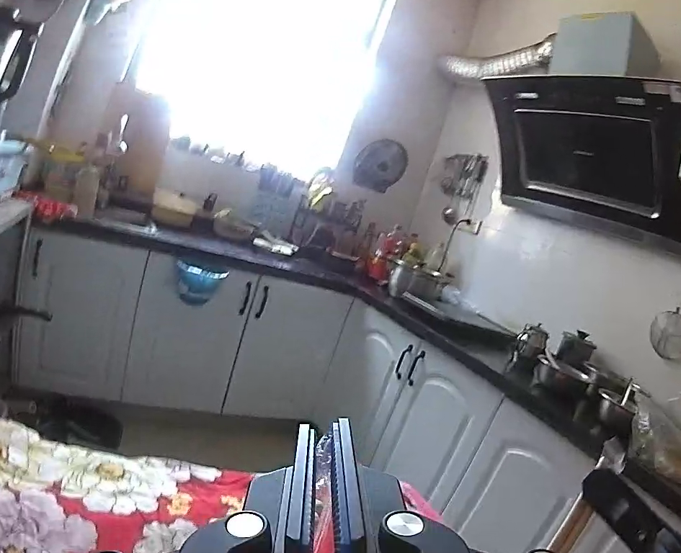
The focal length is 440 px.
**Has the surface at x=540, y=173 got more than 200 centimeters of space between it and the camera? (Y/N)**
N

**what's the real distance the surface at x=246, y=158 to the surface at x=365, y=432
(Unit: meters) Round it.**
1.35 meters

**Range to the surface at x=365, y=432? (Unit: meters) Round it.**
Approximately 1.59 meters.

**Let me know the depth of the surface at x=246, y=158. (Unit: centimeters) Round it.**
Somewhere near 205 centimeters.

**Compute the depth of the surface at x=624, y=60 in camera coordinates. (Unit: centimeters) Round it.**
119 centimeters from the camera.

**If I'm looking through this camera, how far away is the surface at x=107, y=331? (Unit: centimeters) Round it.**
The surface at x=107, y=331 sits about 139 centimeters away.

